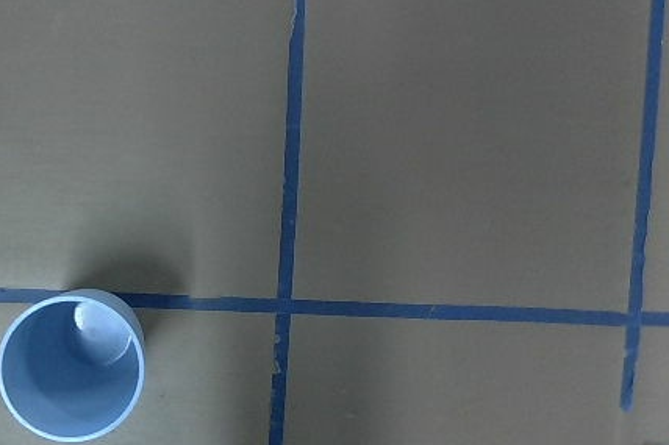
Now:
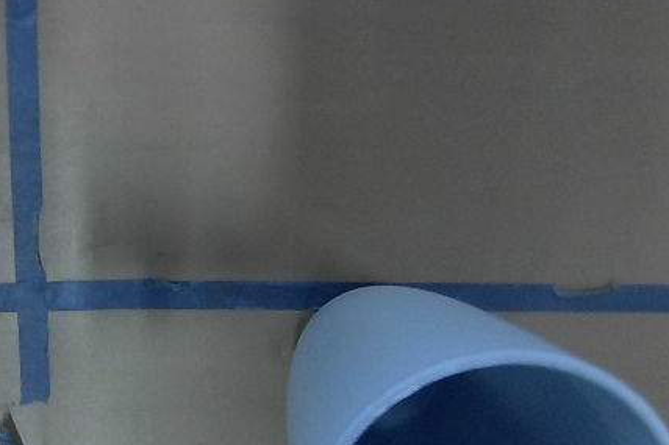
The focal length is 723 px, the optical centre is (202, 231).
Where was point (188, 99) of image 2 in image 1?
[6, 198]
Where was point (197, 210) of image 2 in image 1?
[10, 252]
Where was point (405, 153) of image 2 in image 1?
[112, 227]
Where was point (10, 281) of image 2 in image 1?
out of view
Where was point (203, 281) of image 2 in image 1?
[12, 288]
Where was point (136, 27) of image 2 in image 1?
out of view
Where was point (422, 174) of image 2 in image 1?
[121, 237]
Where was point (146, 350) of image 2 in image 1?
out of view
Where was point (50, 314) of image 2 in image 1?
out of view
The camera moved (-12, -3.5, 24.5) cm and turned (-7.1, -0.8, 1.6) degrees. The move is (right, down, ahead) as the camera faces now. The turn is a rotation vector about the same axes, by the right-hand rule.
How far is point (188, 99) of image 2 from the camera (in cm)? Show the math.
In image 1: (6, 198)
Lens distortion: small
Without the rotation = (6, 198) rotated by (7.1, 0.8, -1.6) degrees = (12, 113)
Parallax in x = 12 - 188 = -176 px
Pixels from centre = 12 - 202 = -190 px
Depth = (focal length * move right - pixels from centre * move ahead) / parallax = (723 * (-12) - (-190) * 24.5) / (-176) = (-8676 - (-4655)) / (-176) = -4021 / (-176) = 22.8 cm
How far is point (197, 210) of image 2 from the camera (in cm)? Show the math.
In image 1: (10, 252)
Lens distortion: small
Without the rotation = (10, 252) rotated by (7.1, 0.8, -1.6) degrees = (20, 168)
Parallax in x = 20 - 197 = -177 px
Pixels from centre = 20 - 202 = -182 px
Depth = (focal length * move right - pixels from centre * move ahead) / parallax = (723 * (-12) - (-182) * 24.5) / (-177) = (-8676 - (-4459)) / (-177) = -4217 / (-177) = 23.8 cm
